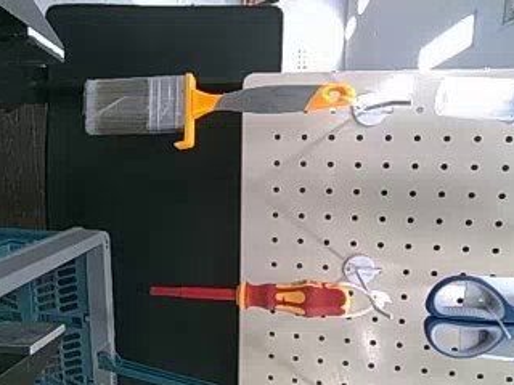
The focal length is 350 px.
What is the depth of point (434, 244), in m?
0.372
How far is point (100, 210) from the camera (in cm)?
44.8
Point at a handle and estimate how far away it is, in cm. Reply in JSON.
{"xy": [323, 100], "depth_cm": 28.9}
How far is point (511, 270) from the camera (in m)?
0.363
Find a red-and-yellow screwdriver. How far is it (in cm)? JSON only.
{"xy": [312, 299], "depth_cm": 30.2}
